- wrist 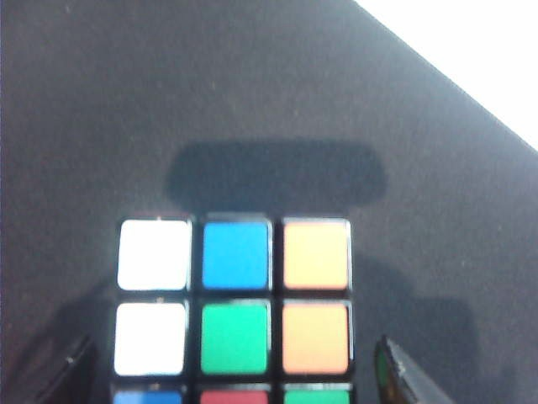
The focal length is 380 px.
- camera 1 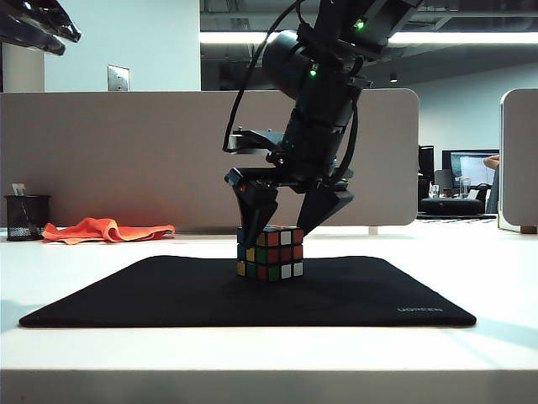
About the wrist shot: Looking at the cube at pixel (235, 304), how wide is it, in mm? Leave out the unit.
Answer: 16
